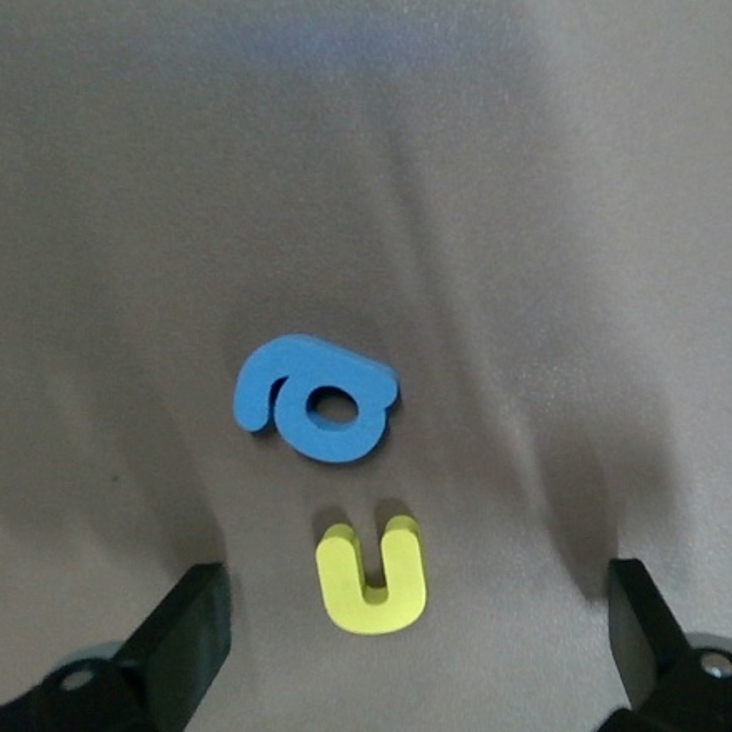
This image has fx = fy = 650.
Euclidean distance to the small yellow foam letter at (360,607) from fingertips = 2 centimetres
